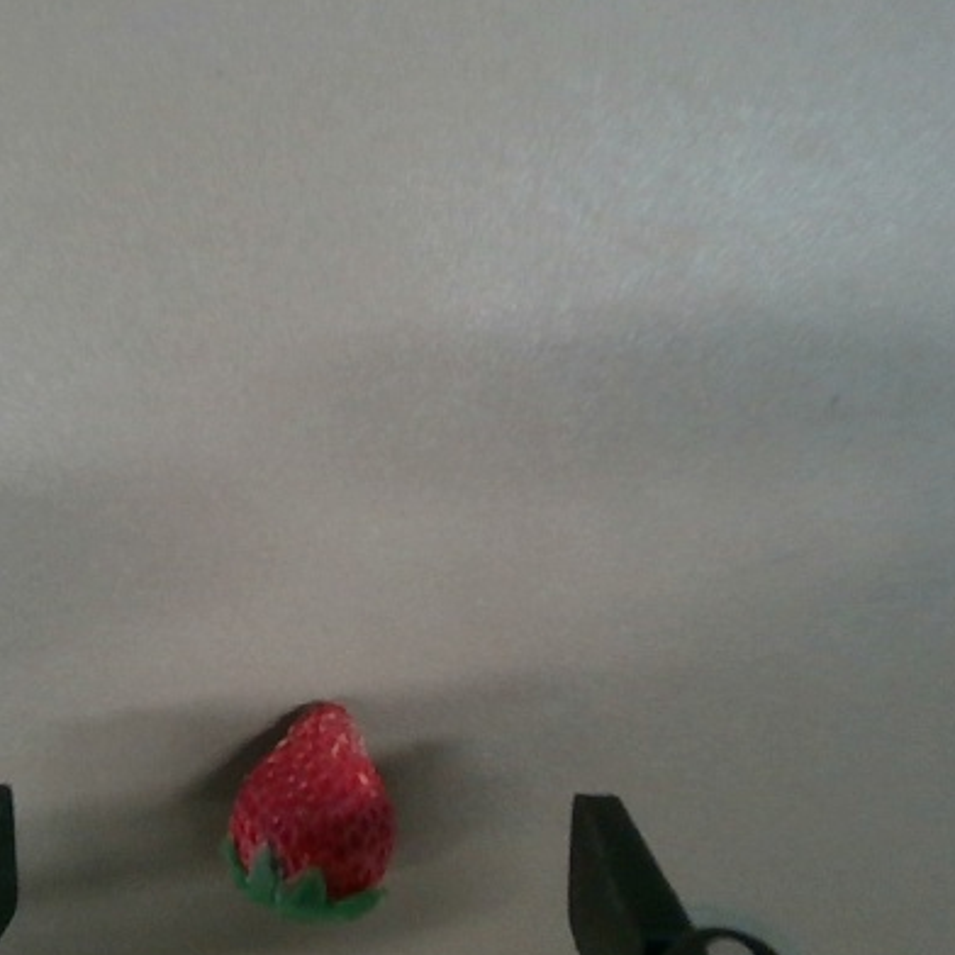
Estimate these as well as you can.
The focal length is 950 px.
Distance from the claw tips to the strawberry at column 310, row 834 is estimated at 4 millimetres.
